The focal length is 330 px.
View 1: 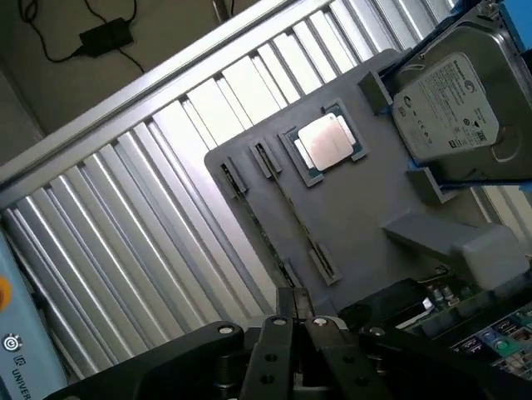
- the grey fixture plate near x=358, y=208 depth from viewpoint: 31.0 cm
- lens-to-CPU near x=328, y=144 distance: 29.3 cm
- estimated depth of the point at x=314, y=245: 30.0 cm
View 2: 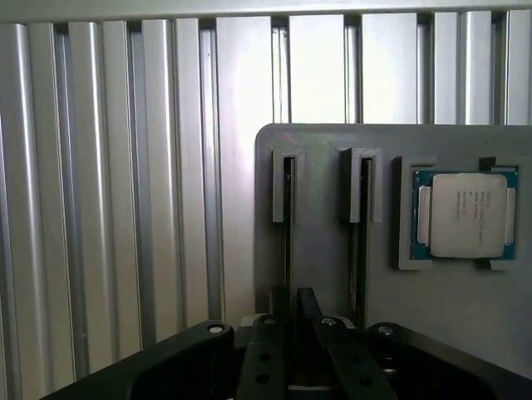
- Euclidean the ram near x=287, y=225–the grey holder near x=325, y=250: 2.9 cm
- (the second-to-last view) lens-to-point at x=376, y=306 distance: 26.7 cm
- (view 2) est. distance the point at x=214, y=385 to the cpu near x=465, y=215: 14.0 cm
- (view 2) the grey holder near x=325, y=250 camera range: 17.7 cm
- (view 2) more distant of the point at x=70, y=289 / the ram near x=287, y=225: the point at x=70, y=289
